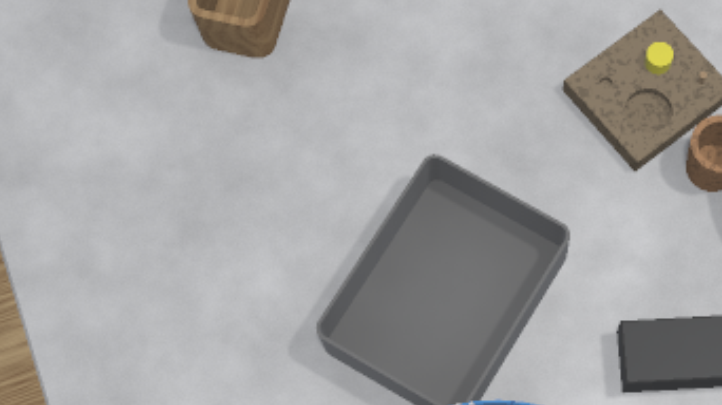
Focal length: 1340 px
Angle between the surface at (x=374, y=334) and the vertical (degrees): 90
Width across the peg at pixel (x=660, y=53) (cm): 1.4
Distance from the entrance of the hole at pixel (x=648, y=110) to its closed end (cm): 0.6
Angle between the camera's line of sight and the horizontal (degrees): 68
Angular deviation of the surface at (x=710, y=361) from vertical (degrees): 90
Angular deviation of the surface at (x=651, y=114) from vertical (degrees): 90
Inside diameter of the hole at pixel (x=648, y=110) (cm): 2.6
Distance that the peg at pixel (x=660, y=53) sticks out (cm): 1.0
